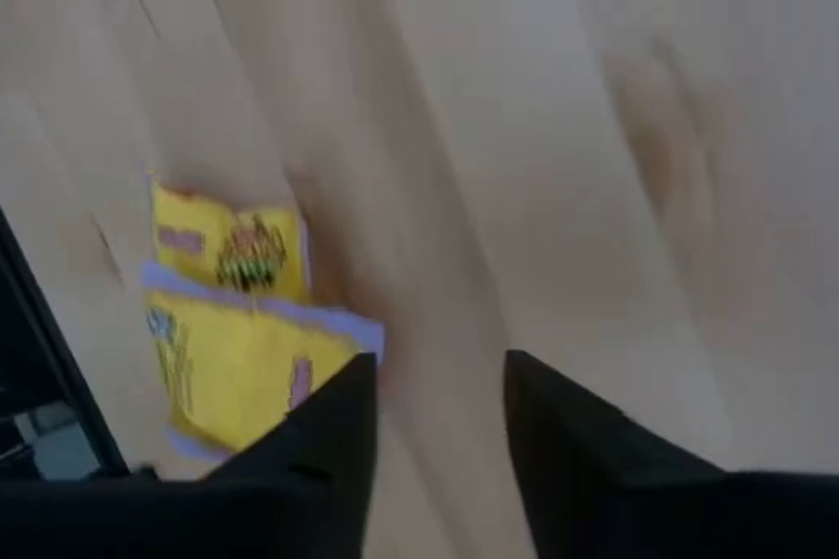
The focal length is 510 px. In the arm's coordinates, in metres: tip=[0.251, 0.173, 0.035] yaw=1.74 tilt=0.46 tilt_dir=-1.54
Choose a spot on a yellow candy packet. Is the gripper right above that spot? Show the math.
Yellow candy packet: pixel (238, 250)
Where the gripper would land: (480, 313)
Gap right in the picture ≈ -0.070 m
Gap up in the picture ≈ 0.014 m
Picture right, in the arm's axes = (cos(yaw), sin(yaw)) = (cos(1.74), sin(1.74)) = (-0.168, 0.986)
Picture up, in the arm's axes = (-sin(yaw), cos(yaw)) = (-0.986, -0.168)
Move = gap right × picture right + gap up × picture up = -0.070 × (-0.168, 0.986) + 0.014 × (-0.986, -0.168) = (-0.002, -0.071) m
New position = tip + move = (0.251, 0.173) + (-0.002, -0.071) = (0.249, 0.102) m
Distance to move = √((-0.002)² + (-0.071)²) = 0.071 m
Lined up (within 0.02 m)? 0.071 ≥ 0.02, so no
